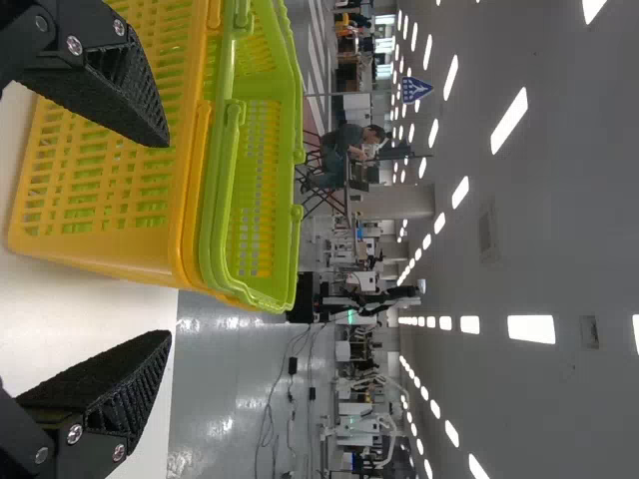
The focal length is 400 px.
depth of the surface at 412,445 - 8.64m.
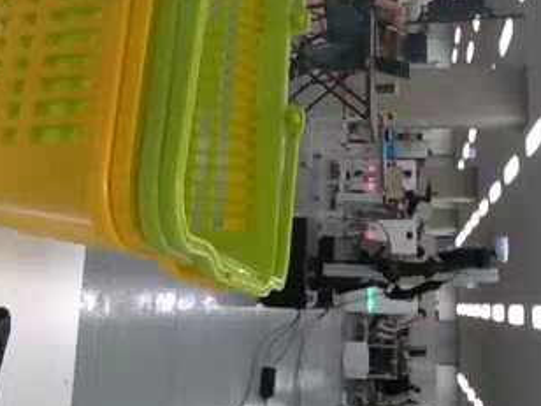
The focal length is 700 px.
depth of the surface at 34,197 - 0.31m.
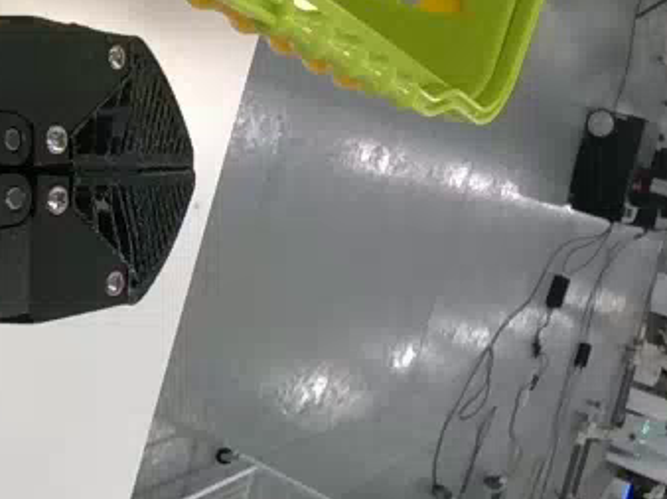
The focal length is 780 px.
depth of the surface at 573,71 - 3.67m.
